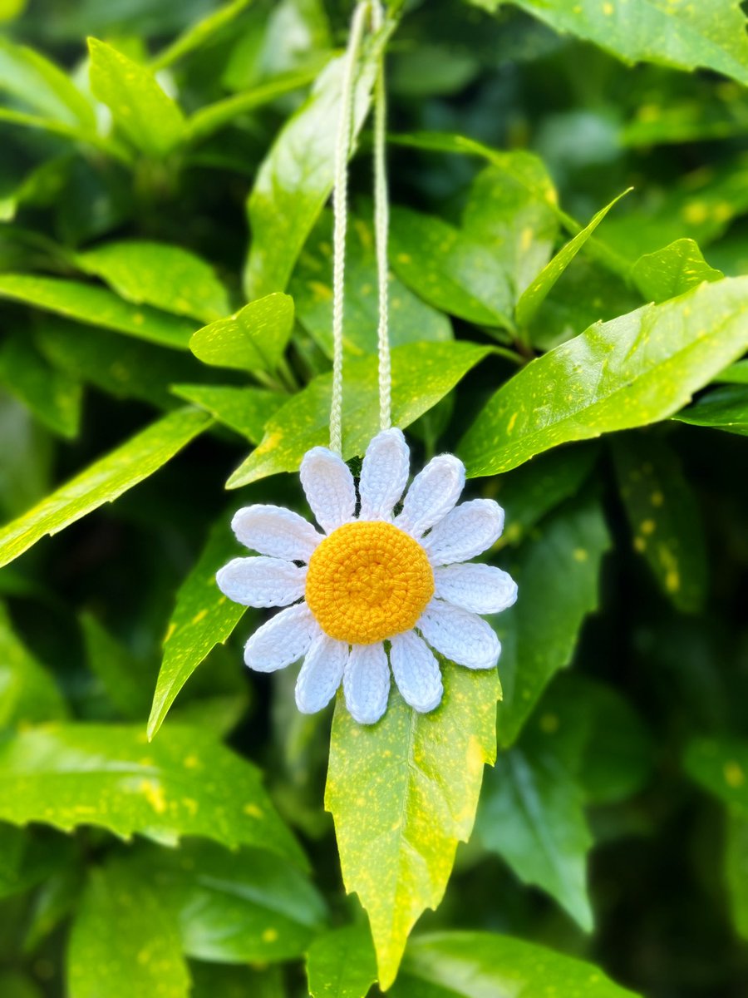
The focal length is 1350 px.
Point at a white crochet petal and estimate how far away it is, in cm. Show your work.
Location: (383, 475)
Opposite edges: (373, 519), (394, 429)
Size in pixels = sqrt((394 - 373)^2 + (519 - 429)^2) = 92 px
Actual size: about 2.8 cm
Depth = focal length * actual size / size in pixels = 1350 * 2.8 / 92 = 41.1 cm
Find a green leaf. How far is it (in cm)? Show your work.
Location: (409, 800)
Opposite edges: (382, 989), (448, 665)
Size in pixels = sqrt((448 - 382)^2 + (989 - 665)^2) = 331 px
Actual size: about 9.7 cm
Depth = focal length * actual size / size in pixels = 1350 * 9.7 / 331 = 39.6 cm
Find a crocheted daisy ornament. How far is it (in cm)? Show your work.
Location: (372, 579)
Opposite edges: (246, 644), (500, 522)
Size in pixels = sqrt((500 - 246)^2 + (644 - 522)^2) = 282 px
Actual size: about 8.5 cm
Depth = focal length * actual size / size in pixels = 1350 * 8.5 / 282 = 40.7 cm
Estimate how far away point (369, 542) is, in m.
0.40
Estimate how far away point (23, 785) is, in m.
0.51
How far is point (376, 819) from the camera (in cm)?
39.5
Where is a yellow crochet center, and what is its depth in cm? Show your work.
Location: (368, 582)
Opposite edges: (312, 612), (425, 552)
Size in pixels = sqrt((425 - 312)^2 + (612 - 552)^2) = 128 px
Actual size: about 3.8 cm
Depth = focal length * actual size / size in pixels = 1350 * 3.8 / 128 = 40.1 cm
